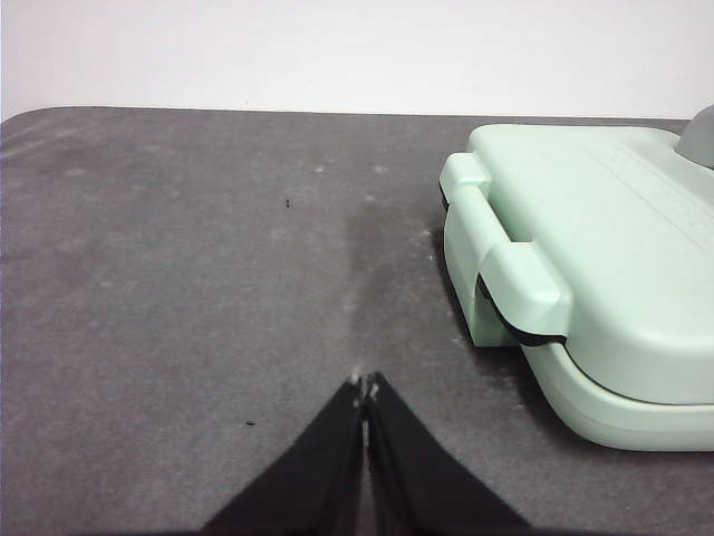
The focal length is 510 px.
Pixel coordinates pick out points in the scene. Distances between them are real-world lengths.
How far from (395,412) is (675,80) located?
0.795m

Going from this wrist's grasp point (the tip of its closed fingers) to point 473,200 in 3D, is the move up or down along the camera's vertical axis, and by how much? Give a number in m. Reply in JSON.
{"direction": "up", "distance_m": 0.072}

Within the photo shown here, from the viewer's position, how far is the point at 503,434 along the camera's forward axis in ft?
0.838

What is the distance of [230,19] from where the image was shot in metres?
0.625

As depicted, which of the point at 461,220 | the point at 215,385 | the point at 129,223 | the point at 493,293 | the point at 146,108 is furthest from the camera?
the point at 146,108

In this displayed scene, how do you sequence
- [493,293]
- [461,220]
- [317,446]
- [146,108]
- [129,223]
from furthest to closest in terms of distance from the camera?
[146,108] > [129,223] > [461,220] > [493,293] > [317,446]

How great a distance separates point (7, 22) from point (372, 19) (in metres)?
0.441

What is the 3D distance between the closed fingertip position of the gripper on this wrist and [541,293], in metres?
0.127

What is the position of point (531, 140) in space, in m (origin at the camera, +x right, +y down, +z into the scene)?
(0.118, -0.091, 0.361)

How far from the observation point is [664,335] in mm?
194

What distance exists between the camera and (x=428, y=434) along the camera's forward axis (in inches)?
3.46

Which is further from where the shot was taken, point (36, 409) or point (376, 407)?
point (36, 409)

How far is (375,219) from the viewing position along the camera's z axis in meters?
0.438

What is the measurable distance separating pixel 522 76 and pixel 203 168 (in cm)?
44.3

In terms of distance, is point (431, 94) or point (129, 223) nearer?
point (129, 223)

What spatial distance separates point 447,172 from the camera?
13.79 inches

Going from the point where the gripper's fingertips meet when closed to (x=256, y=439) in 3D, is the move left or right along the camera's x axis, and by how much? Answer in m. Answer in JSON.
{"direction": "left", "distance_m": 0.054}

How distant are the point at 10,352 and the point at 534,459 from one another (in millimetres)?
290

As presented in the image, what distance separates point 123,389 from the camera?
271mm

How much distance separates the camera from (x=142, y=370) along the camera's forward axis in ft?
0.928

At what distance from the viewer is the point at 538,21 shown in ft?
2.143

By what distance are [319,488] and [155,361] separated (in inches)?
9.54

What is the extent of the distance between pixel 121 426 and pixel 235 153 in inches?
14.38

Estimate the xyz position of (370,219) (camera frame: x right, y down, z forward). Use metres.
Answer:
(0.005, -0.043, 0.438)

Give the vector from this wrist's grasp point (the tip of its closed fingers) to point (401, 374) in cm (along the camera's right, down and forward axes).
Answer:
(1.9, 3.1, 16.5)

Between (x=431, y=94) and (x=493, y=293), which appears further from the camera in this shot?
(x=431, y=94)

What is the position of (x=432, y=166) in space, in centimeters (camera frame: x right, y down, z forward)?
(7.1, -10.9, 54.2)
